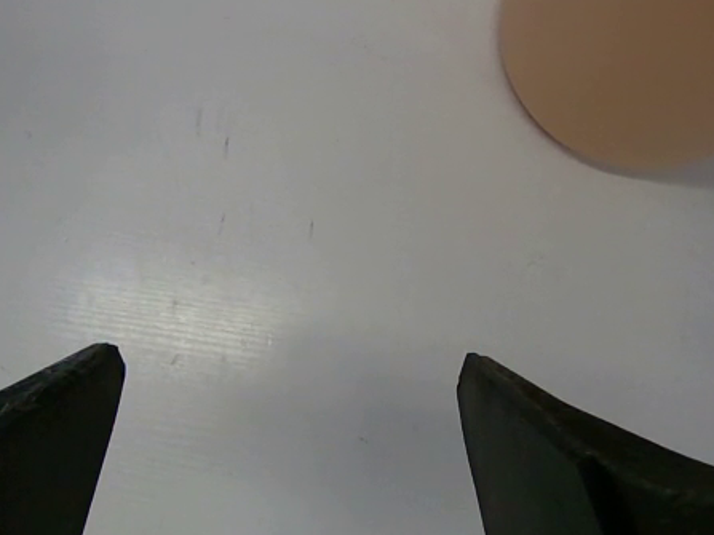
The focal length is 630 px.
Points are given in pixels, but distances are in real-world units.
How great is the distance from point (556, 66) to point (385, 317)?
196 millimetres

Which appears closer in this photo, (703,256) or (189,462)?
(189,462)

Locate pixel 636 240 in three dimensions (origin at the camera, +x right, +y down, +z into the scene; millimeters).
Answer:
(206, -20, 477)

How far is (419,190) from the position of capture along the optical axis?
462 millimetres

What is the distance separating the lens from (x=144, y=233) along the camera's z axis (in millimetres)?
436

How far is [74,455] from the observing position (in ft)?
0.386

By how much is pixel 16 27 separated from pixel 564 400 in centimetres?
47.9

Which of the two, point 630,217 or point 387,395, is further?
point 630,217

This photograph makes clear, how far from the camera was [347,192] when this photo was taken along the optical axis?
456mm

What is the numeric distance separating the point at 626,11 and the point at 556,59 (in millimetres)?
77

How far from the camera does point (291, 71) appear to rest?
463 millimetres

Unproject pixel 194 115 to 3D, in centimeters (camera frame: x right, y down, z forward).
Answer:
(-11.8, -11.0, 45.0)

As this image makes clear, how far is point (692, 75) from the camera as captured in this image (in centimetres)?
32.8

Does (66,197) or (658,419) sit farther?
(658,419)

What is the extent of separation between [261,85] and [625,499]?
43.0cm

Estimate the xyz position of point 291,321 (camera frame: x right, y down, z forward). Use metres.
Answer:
(-0.046, 0.038, 0.440)

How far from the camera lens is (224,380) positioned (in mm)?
429

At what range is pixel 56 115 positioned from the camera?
0.439 metres

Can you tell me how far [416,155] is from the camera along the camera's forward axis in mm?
465

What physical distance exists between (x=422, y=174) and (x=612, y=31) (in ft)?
0.528

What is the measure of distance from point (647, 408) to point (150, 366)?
1.168 feet
